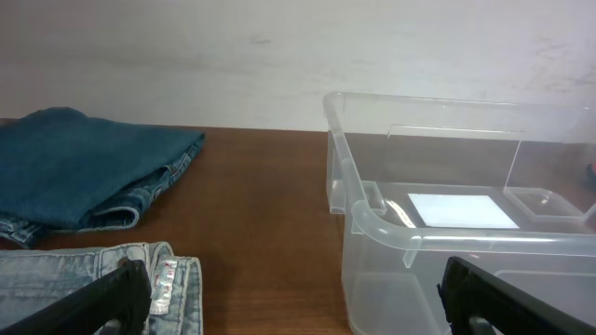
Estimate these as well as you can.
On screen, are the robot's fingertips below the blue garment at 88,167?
Yes.
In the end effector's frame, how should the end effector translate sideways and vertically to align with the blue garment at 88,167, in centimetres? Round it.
It's 26 cm to the left and 9 cm down.
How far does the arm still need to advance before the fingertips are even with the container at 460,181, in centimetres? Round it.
33 cm.
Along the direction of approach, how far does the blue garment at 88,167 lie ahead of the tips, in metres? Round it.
Roughly 0.26 m.
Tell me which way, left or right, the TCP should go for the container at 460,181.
Should be right.
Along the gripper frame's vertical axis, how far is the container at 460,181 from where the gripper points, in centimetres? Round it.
The up/down move of the end effector in its own frame that lines it up with the container at 460,181 is 15 cm down.
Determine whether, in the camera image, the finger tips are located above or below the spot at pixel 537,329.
In the camera image, the finger tips are above the spot at pixel 537,329.
